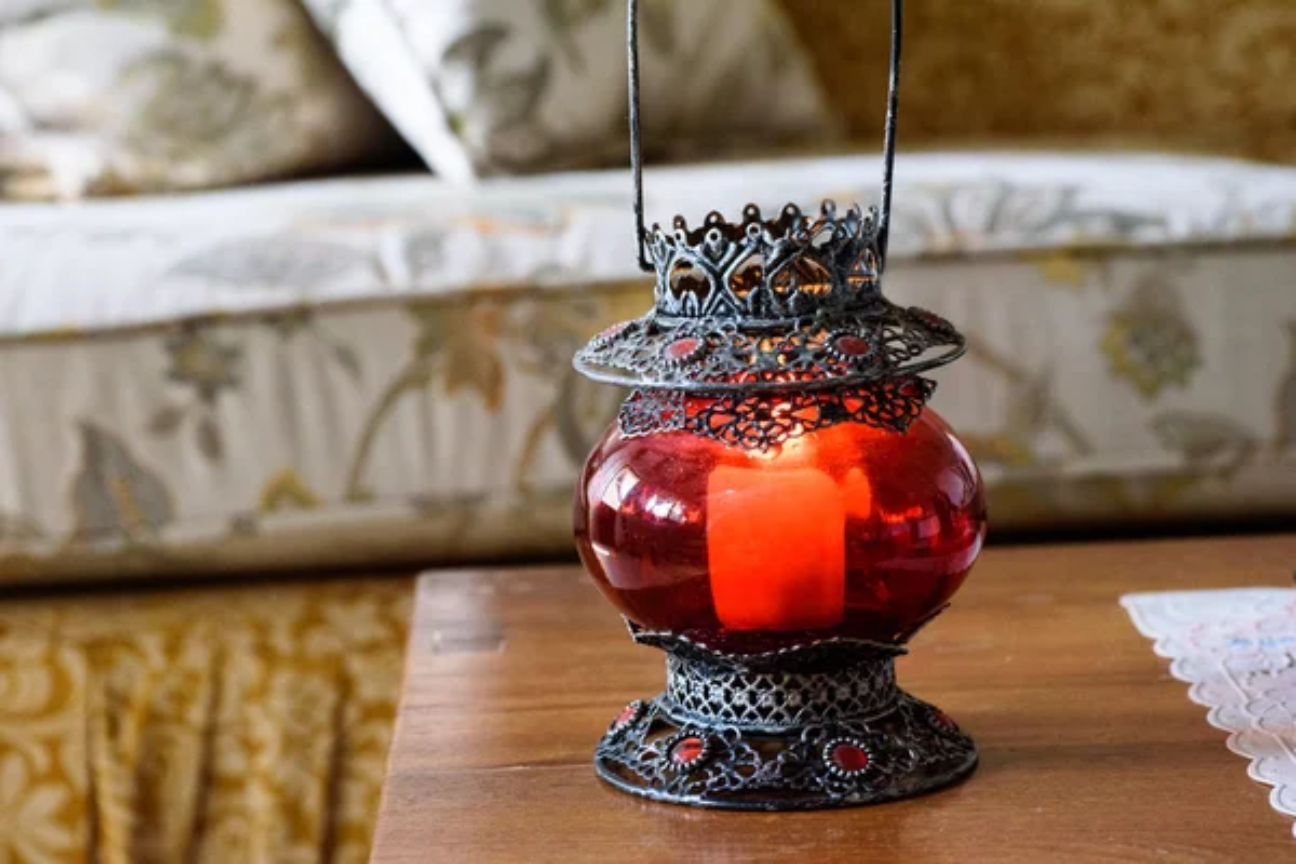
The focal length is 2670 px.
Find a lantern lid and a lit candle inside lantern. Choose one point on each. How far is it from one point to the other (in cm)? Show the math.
Lantern lid: at (770, 309), depth: about 81.4 cm
Lit candle inside lantern: at (776, 547), depth: about 81.2 cm
Offset in the image plane: about 7.2 cm
Depth offset = 81.4 - 81.2 = 0.2 cm
Distance = sqrt(offset in the image plane^2 + depth offset^2) = sqrt(7.2^2 + 0.2^2) = 7.2 cm
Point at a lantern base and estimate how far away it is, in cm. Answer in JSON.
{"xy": [785, 733], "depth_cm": 84.7}
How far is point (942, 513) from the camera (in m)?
0.82
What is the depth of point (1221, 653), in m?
0.95
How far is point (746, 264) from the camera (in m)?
0.83
